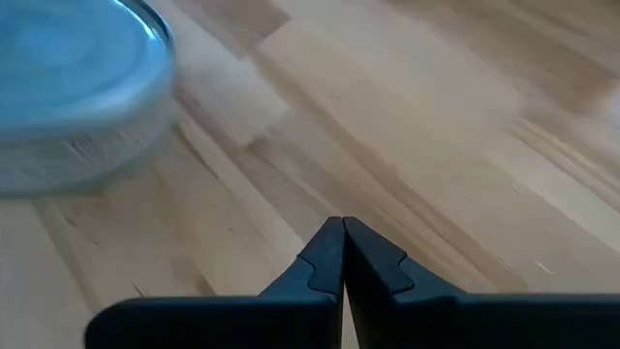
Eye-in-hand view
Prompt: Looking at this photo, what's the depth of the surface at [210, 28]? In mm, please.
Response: That's 206 mm.

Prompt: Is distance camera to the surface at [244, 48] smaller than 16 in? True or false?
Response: True

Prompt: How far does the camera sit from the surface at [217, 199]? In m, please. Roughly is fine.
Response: I'd say 0.16 m.

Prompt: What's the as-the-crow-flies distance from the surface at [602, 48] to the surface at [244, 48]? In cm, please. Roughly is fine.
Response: I get 19 cm.

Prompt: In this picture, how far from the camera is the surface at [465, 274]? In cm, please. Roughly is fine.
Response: Close to 13 cm.

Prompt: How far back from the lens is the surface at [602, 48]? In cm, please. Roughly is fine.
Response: 16 cm, roughly.

